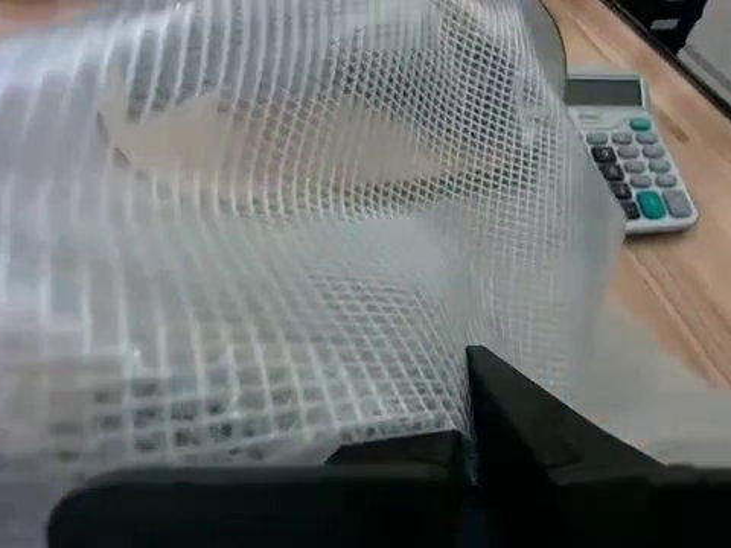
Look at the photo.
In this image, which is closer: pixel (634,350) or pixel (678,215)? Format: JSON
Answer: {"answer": "pixel (634,350)"}
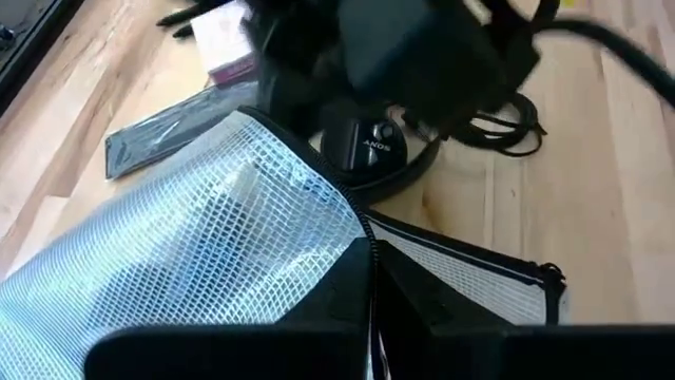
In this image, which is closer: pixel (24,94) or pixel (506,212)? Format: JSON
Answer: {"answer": "pixel (506,212)"}
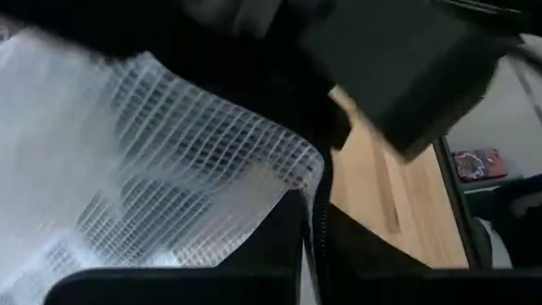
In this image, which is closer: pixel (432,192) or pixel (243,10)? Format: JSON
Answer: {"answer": "pixel (243,10)"}
